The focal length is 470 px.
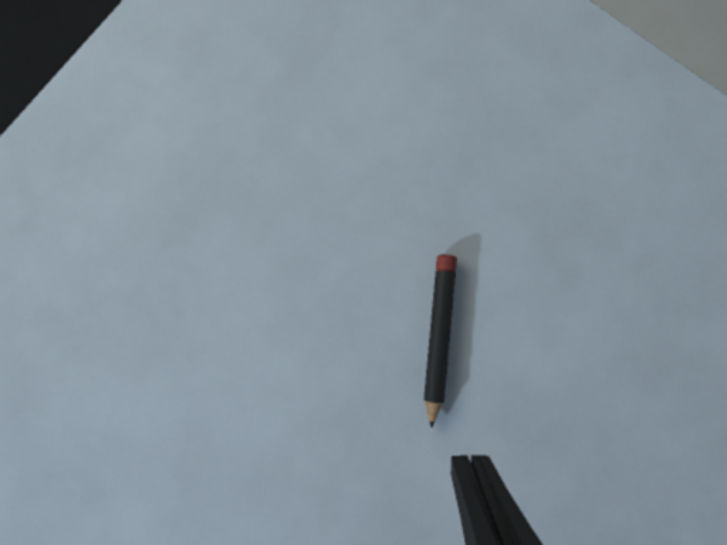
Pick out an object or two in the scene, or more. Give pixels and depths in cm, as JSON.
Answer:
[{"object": "pen", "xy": [439, 335], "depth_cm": 23.6}]

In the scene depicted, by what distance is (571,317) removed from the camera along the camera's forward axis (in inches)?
9.44

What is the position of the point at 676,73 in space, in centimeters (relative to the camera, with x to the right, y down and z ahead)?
(16.4, -10.4, 24.7)

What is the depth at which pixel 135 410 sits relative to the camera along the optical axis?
0.259 metres

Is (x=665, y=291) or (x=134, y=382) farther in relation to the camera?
(x=134, y=382)

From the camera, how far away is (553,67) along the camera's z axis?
0.255 meters

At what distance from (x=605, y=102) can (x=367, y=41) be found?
5.26 inches

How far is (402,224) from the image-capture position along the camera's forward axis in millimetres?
254

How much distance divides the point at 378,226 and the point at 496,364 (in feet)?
0.310

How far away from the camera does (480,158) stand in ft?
0.832

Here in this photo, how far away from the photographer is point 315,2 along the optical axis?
274 mm

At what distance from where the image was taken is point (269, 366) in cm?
25.4

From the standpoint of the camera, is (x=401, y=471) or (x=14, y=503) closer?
(x=401, y=471)

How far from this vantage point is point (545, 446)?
0.235 meters

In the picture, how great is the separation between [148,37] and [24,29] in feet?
1.043

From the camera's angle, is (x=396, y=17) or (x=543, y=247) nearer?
(x=543, y=247)

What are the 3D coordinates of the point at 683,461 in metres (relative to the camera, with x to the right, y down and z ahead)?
(0.154, 0.091, 0.227)

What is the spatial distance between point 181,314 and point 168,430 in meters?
0.063
